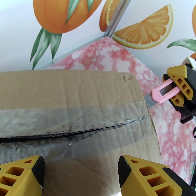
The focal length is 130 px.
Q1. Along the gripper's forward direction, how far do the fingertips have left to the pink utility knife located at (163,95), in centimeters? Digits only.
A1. 7.4

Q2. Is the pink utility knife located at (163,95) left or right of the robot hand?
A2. right

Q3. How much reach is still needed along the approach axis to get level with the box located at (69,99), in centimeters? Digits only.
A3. 5.2

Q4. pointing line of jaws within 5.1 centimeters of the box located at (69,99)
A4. Yes

